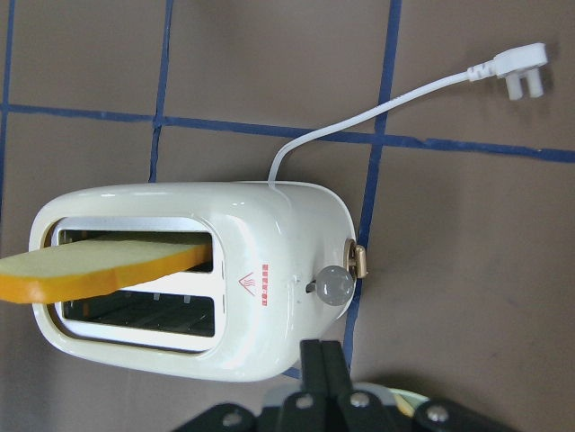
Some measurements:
Checking: how far is point (384, 292) from the toaster @ (269, 225)?
=> 17.6 centimetres
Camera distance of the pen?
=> I can't tell, because I don't see any pen.
How far off is the knob @ (334, 286) from whoever took this picture?
=> 25.6 centimetres
Where in the image can you see a loose plug?
=> (521, 72)
